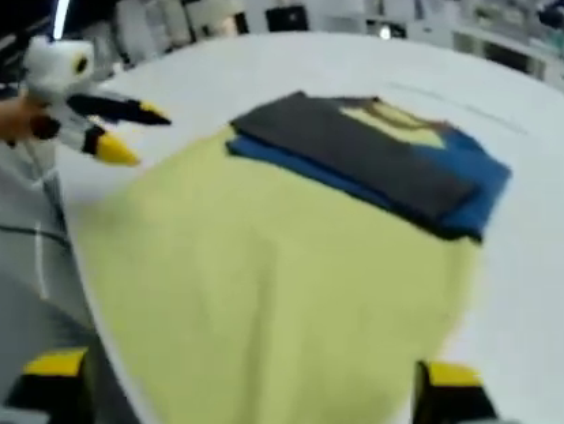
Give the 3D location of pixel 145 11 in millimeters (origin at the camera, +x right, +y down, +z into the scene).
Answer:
(-2301, -3669, 3784)

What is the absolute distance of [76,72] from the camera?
0.225 metres

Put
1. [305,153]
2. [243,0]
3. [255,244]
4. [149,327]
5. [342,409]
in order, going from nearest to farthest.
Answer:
[342,409], [149,327], [255,244], [305,153], [243,0]

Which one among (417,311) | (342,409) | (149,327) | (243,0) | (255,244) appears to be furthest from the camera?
(243,0)

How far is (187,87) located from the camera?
0.646 metres

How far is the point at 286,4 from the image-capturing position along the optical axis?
2486mm

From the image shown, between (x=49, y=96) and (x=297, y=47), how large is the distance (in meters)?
0.841

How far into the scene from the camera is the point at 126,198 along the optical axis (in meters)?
0.307

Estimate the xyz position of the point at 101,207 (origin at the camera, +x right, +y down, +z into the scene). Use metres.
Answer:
(-0.222, -0.007, 0.304)

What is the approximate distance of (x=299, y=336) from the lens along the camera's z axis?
0.527ft

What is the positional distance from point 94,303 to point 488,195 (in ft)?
1.218

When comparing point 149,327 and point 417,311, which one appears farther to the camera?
point 149,327

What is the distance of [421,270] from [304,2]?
10.384ft

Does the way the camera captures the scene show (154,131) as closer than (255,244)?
No

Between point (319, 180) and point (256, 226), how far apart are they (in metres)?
0.077

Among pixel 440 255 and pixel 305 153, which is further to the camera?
pixel 305 153

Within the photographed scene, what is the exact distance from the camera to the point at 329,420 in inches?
4.77

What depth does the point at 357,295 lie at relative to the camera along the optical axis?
0.571 ft

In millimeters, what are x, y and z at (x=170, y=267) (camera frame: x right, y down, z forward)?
(-89, 45, 216)

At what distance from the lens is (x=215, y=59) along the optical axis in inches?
35.83

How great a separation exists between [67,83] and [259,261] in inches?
10.75

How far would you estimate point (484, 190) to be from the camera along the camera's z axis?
0.228m

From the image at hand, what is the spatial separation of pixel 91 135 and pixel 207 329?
22.8 cm
